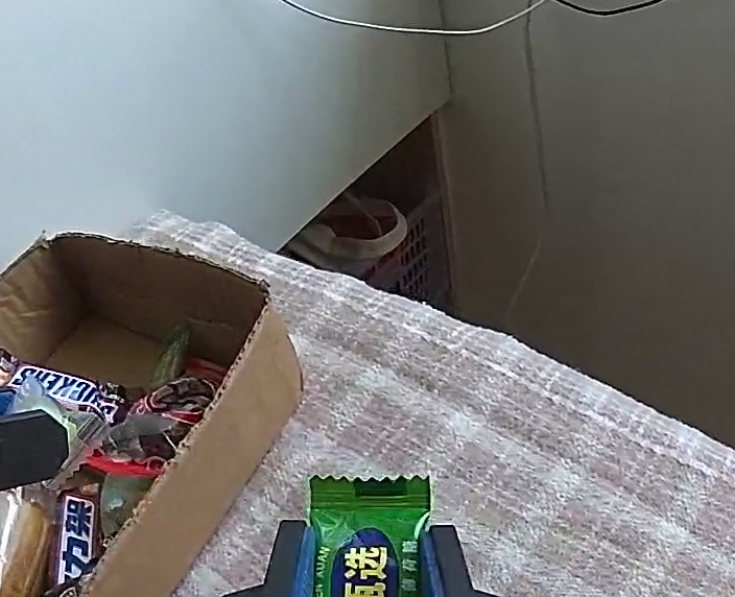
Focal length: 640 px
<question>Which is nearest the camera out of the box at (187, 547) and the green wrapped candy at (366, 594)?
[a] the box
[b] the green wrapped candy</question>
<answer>b</answer>
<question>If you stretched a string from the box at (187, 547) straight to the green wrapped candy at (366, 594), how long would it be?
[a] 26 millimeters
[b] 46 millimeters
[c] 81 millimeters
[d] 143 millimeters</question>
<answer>d</answer>
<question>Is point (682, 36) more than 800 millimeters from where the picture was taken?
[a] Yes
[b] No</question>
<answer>b</answer>
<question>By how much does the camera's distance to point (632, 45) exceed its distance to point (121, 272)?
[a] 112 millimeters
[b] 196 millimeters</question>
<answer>b</answer>
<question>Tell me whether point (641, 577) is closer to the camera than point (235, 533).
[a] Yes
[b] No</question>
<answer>a</answer>
